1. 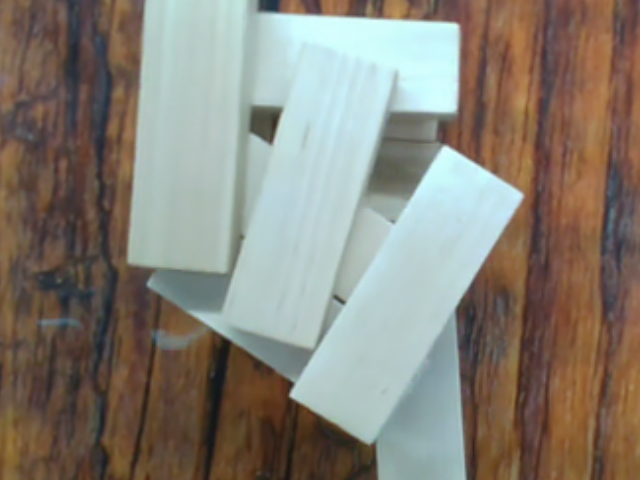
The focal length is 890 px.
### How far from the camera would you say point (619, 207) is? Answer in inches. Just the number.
12.2

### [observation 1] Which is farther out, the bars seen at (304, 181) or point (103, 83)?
point (103, 83)

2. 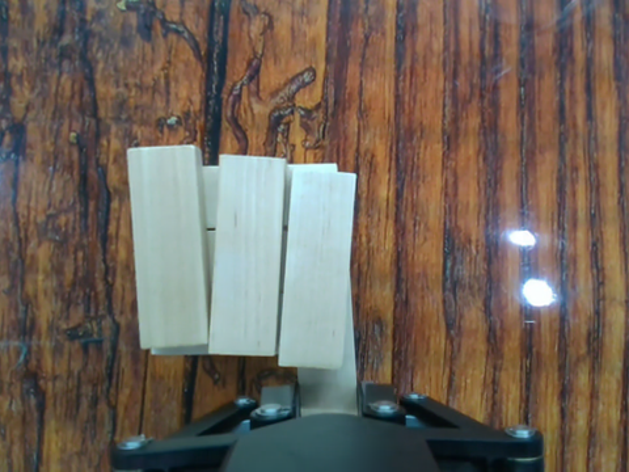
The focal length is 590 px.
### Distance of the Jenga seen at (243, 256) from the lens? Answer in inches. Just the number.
8.9

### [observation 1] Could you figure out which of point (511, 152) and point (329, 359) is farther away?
point (511, 152)

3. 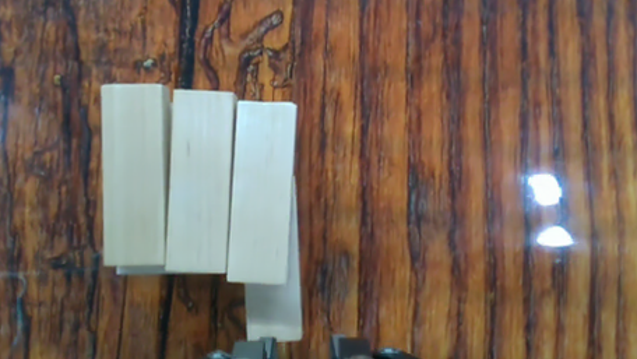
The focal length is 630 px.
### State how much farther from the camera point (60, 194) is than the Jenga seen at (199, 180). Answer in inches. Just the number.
3.5

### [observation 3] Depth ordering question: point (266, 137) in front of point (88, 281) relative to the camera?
yes

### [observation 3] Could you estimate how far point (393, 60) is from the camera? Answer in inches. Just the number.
13.7

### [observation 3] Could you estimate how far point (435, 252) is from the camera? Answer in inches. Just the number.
13.6

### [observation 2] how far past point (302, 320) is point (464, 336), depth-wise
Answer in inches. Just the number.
3.6

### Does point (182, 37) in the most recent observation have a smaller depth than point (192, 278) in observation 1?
no

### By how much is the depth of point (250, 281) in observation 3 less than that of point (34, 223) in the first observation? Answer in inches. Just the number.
2.7

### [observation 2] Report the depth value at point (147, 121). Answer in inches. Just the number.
12.3

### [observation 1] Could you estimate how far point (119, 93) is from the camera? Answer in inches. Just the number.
12.8

